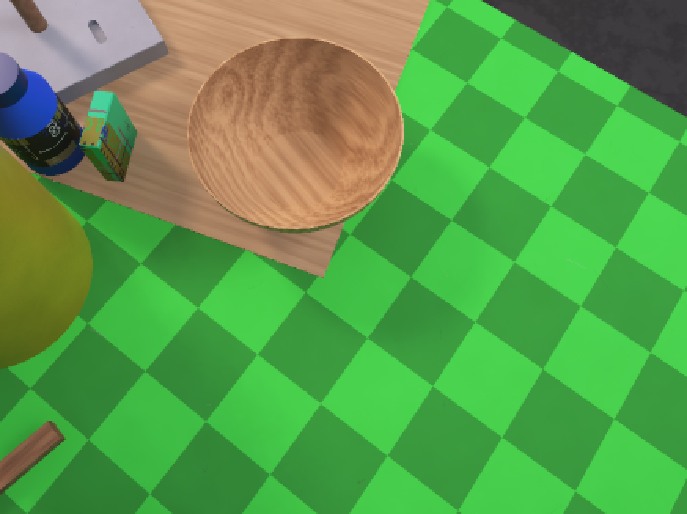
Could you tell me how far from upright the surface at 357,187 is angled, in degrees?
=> 40 degrees.
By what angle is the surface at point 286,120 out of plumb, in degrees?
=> 47 degrees.
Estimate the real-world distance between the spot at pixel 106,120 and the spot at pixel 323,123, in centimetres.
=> 14.3 cm.
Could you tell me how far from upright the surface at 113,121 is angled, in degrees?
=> 1 degree.
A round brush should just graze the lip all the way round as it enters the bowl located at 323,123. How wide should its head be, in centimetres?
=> 12.9 cm.
